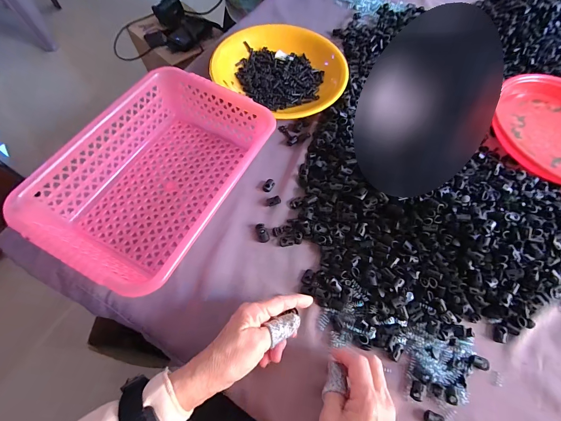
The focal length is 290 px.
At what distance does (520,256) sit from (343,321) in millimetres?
245

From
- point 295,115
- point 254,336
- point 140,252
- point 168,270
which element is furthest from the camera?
point 295,115

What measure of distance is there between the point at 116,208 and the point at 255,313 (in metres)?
0.27

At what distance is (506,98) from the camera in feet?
1.77

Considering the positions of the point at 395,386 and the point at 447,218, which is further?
the point at 447,218

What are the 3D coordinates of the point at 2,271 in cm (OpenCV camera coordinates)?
(-86.0, 18.9, 88.6)

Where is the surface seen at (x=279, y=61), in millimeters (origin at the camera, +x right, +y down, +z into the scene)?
(-2, -287, 554)

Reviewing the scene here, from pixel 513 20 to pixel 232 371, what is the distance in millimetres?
821

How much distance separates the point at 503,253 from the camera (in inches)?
14.40

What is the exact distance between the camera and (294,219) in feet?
1.40

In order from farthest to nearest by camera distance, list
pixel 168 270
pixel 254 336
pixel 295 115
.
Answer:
1. pixel 295 115
2. pixel 168 270
3. pixel 254 336

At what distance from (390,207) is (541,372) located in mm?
271

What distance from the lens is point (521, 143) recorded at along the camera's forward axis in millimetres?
496

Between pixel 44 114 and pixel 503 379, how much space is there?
6.250 ft

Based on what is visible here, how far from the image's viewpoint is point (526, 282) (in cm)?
37.5

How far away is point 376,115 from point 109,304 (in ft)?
1.64

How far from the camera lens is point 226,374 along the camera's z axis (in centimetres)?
26.6

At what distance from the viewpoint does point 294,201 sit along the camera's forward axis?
43.3 cm

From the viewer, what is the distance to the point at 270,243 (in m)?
0.41

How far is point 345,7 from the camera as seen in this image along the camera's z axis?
0.67 meters

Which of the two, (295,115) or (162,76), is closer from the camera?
(162,76)

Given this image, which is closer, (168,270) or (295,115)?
(168,270)

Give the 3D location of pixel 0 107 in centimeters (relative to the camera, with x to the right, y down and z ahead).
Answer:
(-118.3, -43.3, 121.0)
